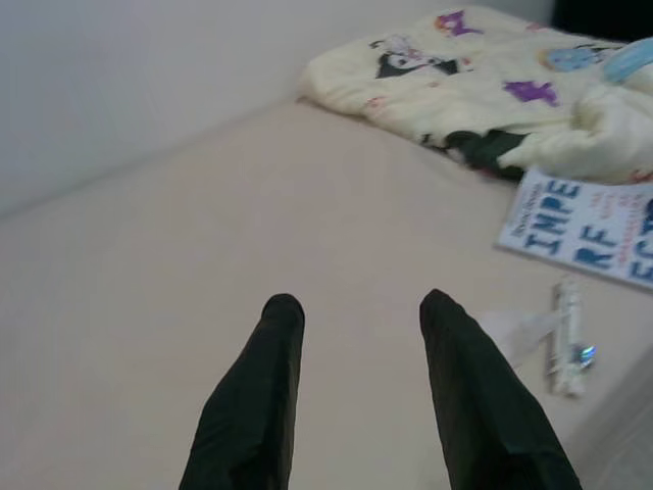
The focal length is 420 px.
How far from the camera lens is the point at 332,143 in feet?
2.66

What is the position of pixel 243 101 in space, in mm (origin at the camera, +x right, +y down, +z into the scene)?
(-191, -314, 916)

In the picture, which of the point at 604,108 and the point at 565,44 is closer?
the point at 604,108

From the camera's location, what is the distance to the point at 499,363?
7.5 centimetres

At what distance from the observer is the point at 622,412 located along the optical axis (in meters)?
0.41

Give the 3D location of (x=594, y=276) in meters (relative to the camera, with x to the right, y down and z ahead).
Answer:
(0.318, 0.038, 0.498)

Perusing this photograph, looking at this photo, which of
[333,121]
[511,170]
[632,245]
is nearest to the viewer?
[632,245]

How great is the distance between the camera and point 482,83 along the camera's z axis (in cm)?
81.8

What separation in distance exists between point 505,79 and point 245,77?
53.7 cm

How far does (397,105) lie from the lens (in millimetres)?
795

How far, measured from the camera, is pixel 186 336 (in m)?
0.51

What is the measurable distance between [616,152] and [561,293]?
21.9cm

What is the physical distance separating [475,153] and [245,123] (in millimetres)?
507

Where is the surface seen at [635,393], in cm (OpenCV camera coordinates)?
(30.9, 15.1, 41.9)

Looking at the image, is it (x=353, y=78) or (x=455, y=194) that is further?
(x=353, y=78)

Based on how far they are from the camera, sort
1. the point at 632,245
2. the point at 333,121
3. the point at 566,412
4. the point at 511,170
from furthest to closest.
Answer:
the point at 333,121, the point at 511,170, the point at 632,245, the point at 566,412

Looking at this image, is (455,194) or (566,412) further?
(455,194)

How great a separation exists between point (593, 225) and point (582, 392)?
0.23m

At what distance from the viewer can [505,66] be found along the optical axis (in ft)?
2.86

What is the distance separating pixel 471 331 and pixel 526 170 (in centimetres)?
59.5

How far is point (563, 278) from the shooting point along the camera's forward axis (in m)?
0.50

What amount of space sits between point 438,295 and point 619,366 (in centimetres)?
43.9

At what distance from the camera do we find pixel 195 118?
87.9 centimetres
